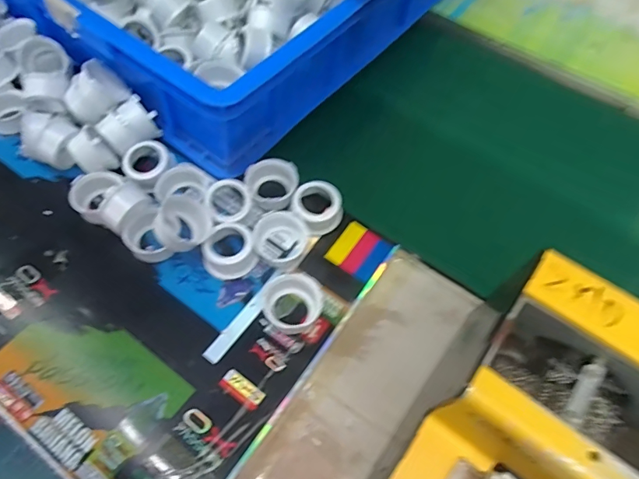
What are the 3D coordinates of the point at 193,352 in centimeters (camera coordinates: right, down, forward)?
(-11.5, 10.3, 39.6)

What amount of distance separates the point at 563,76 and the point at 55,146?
66.1cm

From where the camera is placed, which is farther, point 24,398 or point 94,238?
point 94,238

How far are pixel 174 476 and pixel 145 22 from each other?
461 mm

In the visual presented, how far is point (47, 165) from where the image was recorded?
18.57 inches

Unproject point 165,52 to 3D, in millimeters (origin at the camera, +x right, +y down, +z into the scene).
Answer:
(-170, -206, 478)

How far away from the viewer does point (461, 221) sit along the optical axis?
70.4 cm

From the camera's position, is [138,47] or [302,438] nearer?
[302,438]

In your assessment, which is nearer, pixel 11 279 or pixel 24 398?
pixel 24 398

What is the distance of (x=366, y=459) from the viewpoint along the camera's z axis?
36.9cm

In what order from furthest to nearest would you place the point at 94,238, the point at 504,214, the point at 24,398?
the point at 504,214 > the point at 94,238 > the point at 24,398

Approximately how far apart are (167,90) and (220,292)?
0.217 metres

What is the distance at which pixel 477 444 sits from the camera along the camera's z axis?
0.308m

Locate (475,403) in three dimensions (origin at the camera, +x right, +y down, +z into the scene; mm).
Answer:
(88, 93, 262)

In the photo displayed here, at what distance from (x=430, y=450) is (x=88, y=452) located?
260mm

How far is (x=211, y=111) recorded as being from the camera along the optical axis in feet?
1.349

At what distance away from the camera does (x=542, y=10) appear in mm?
731

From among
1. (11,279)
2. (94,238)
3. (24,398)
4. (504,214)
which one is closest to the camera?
(24,398)

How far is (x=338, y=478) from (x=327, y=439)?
0.030 metres

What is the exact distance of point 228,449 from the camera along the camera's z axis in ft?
1.174

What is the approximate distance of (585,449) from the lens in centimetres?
25.4

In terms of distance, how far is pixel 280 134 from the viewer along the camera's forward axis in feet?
1.740

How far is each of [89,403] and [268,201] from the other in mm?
248
